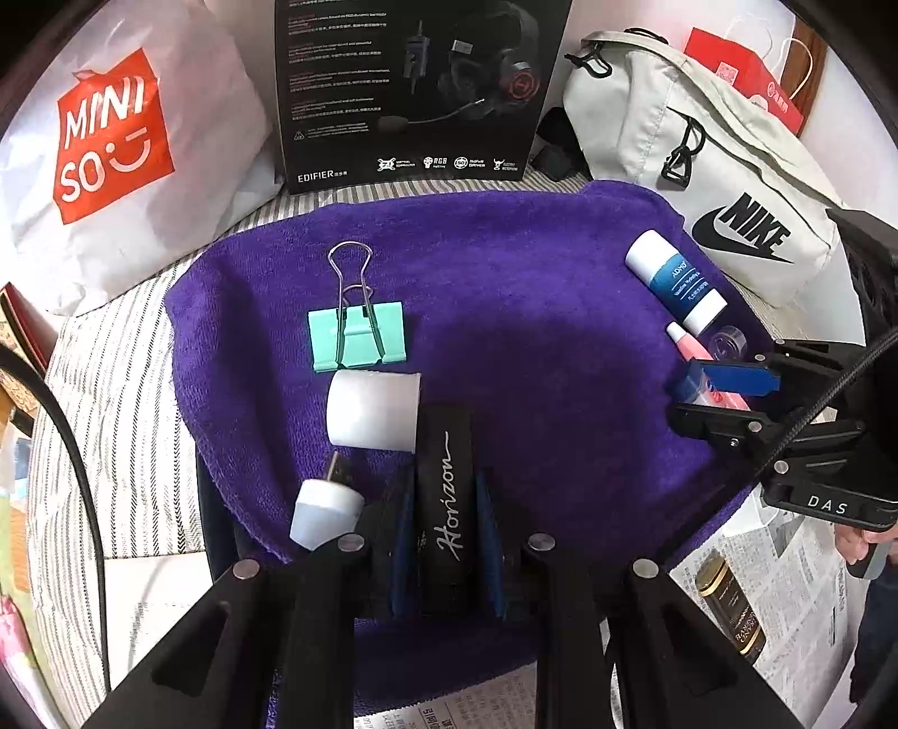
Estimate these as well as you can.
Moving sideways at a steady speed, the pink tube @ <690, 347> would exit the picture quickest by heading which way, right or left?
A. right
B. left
A.
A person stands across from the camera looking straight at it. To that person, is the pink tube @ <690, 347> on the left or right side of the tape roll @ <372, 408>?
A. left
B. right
A.
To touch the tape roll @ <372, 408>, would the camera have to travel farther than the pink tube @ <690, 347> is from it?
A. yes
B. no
B.
